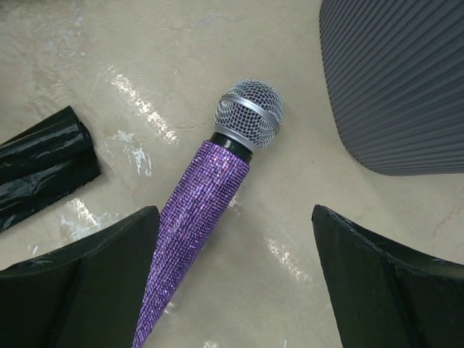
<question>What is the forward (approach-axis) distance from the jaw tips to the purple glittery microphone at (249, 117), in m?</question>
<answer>0.075 metres</answer>
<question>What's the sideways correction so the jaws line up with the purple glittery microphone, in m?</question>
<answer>right 0.009 metres</answer>
